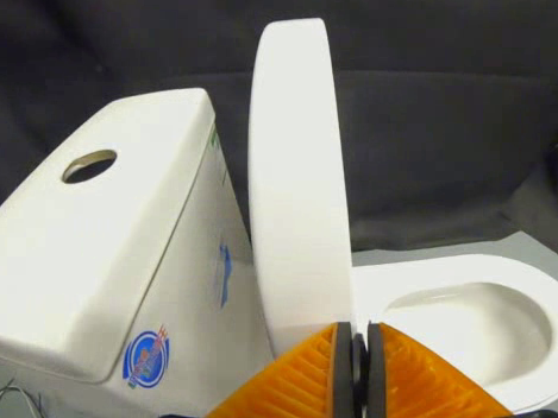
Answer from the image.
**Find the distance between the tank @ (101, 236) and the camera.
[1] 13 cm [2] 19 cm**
[2] 19 cm

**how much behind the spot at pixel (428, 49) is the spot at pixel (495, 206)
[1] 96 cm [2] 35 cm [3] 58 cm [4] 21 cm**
[2] 35 cm

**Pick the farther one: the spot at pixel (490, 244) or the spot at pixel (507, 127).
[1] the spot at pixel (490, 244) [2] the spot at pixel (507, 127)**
[1] the spot at pixel (490, 244)

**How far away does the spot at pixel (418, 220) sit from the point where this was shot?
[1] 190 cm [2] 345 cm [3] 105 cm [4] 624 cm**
[3] 105 cm

